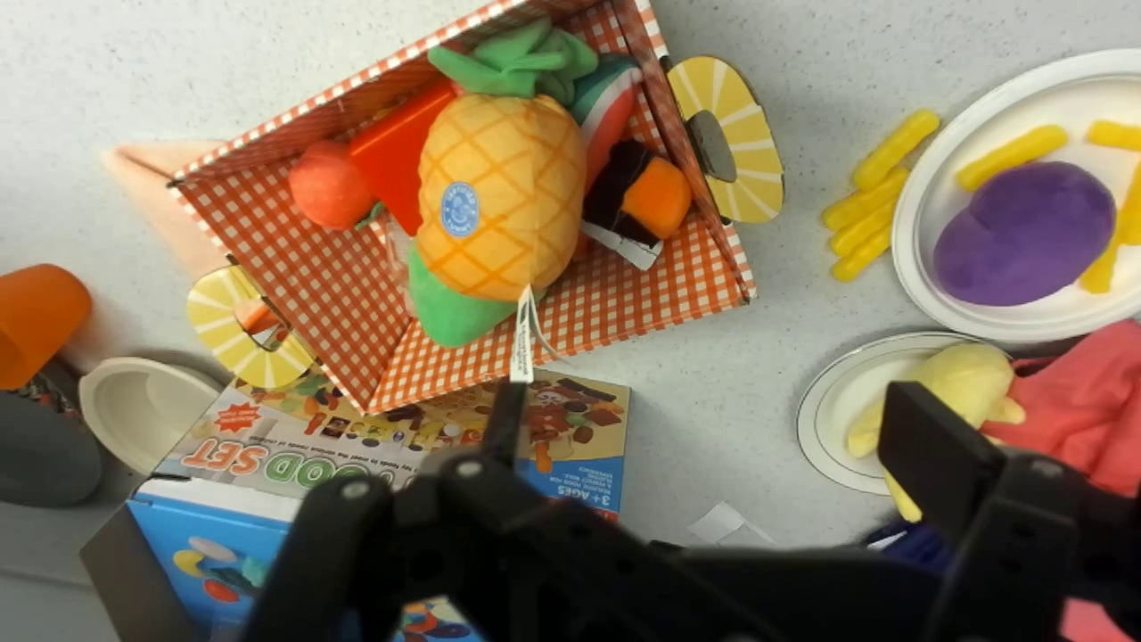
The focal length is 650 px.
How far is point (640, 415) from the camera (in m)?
0.53
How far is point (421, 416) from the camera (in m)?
0.46
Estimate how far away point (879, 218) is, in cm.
39.7
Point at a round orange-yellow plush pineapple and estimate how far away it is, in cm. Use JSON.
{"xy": [504, 152], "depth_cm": 28.3}
